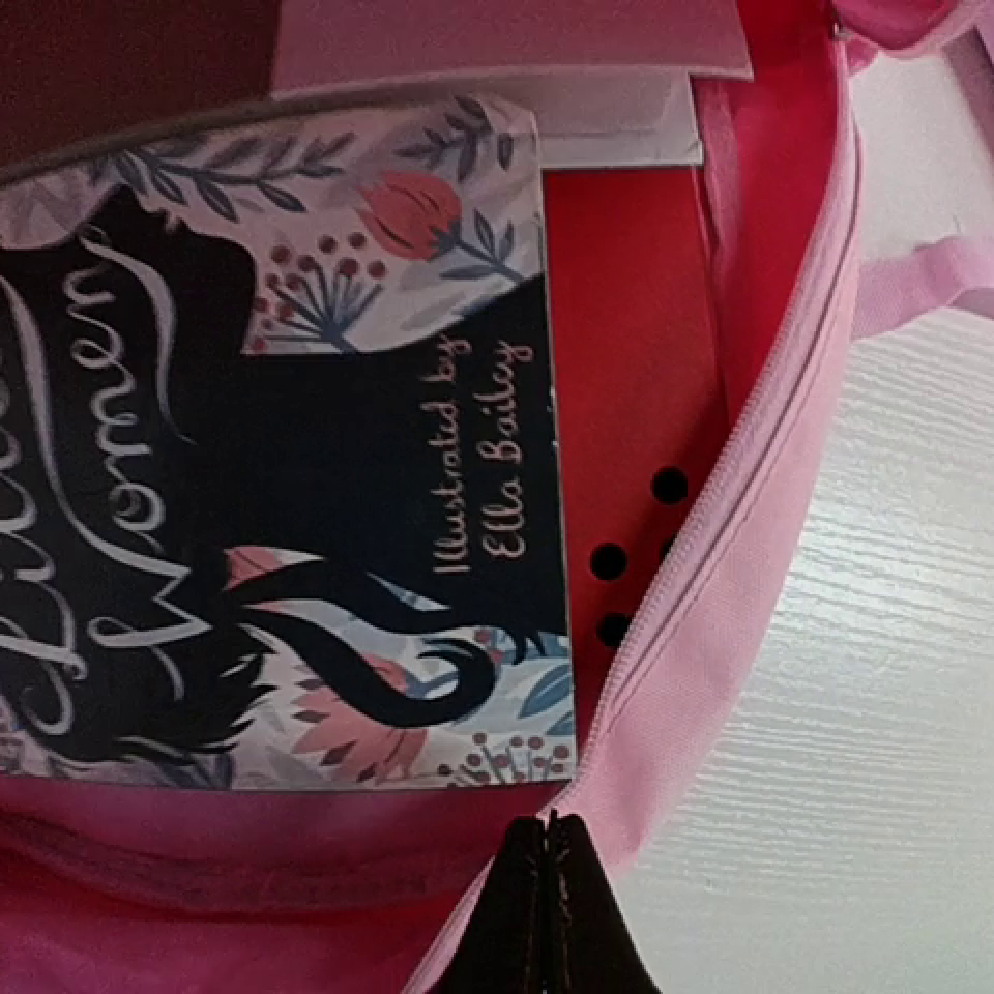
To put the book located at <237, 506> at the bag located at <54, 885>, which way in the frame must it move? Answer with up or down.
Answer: down
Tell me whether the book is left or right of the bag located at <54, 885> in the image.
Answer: right
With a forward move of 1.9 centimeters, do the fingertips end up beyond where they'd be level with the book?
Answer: no
